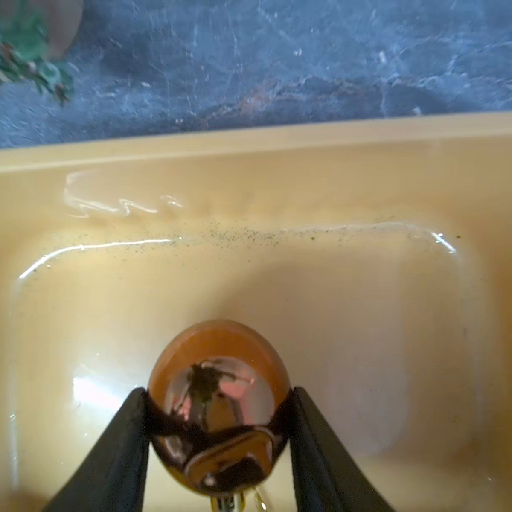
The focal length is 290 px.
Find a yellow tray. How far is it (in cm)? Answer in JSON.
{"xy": [422, 253], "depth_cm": 13.1}
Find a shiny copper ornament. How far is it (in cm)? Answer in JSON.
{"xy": [217, 382], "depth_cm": 7.7}
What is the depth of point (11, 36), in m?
0.083
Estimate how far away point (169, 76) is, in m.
0.142
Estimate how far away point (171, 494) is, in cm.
12.6
